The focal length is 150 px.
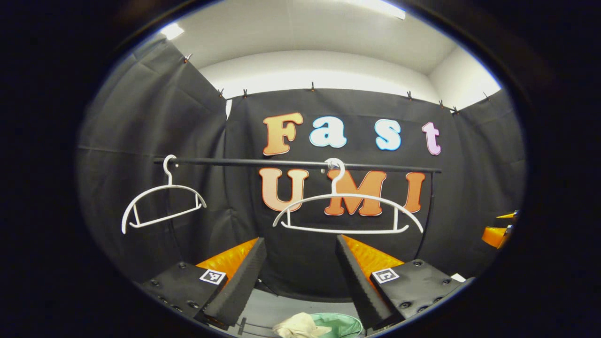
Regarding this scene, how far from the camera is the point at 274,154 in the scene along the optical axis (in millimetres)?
972

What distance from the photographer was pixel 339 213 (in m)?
0.843

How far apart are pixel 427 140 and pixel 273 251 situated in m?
1.354

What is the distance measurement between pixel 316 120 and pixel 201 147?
78.3cm

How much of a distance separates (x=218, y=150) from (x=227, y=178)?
231mm

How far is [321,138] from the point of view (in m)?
0.928

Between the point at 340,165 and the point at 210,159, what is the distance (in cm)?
30.1

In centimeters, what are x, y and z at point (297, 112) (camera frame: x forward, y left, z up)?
(101.2, 1.0, 47.4)

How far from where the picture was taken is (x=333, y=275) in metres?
0.854

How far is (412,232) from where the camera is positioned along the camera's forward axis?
687mm

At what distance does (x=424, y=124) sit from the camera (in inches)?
27.89

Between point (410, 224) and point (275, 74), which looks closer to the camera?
point (410, 224)

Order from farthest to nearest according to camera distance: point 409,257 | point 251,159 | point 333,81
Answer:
point 333,81 > point 409,257 > point 251,159

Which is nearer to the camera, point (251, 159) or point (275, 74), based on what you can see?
point (251, 159)

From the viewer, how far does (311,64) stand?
1.146 metres

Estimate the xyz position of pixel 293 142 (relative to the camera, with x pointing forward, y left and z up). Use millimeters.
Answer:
(971, 40, 211)

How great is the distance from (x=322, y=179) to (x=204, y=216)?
2.530 ft

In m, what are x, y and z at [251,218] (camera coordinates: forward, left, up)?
(0.954, 0.331, -0.371)

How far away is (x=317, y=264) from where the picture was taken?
0.883 meters

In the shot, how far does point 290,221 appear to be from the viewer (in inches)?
35.42

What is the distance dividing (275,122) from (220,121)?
46.2 centimetres

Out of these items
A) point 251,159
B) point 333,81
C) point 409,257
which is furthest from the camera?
point 333,81

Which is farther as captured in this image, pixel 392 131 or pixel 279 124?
pixel 279 124
